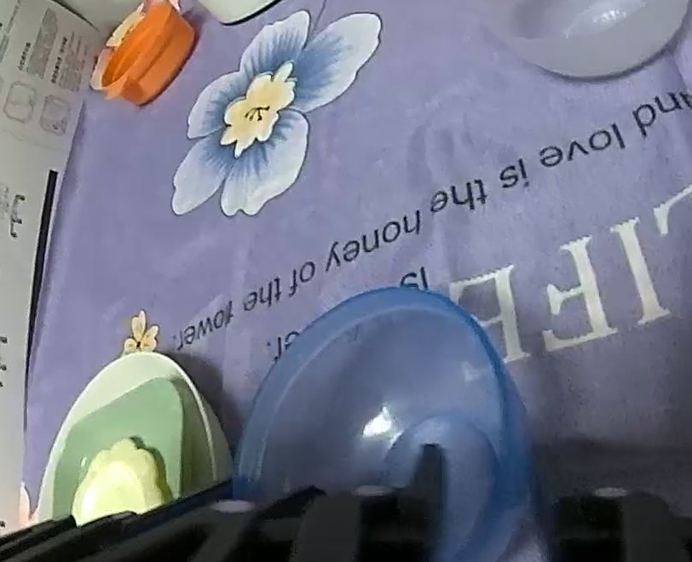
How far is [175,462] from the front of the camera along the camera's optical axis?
0.285 m

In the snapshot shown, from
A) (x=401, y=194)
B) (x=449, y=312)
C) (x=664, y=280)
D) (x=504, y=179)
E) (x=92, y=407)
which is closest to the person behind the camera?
(x=449, y=312)

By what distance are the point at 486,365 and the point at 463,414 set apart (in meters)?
0.017

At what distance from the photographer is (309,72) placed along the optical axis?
37.4 centimetres

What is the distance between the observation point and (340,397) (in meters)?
0.185

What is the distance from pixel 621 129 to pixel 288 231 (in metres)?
0.168

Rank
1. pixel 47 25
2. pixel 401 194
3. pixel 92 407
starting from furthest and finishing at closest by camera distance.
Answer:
1. pixel 47 25
2. pixel 92 407
3. pixel 401 194

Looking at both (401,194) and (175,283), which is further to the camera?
(175,283)

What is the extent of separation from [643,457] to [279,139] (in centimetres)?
26.9

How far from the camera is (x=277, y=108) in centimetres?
37.9

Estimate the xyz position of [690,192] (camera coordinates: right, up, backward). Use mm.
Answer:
(114, 31, -188)

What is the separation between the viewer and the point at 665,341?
176 millimetres

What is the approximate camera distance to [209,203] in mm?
382

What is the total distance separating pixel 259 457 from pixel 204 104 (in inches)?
12.88

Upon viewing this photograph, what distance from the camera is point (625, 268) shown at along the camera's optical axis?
0.639ft

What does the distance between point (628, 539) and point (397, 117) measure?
0.256 metres

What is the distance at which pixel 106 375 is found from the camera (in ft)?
1.126

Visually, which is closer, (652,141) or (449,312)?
(449,312)

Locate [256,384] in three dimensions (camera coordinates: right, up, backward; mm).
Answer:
(-42, -46, -284)

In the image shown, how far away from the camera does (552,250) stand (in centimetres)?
21.6

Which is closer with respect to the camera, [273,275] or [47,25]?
[273,275]

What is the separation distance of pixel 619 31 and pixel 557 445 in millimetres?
171

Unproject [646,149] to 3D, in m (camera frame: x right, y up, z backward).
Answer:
(0.106, 0.049, -0.206)
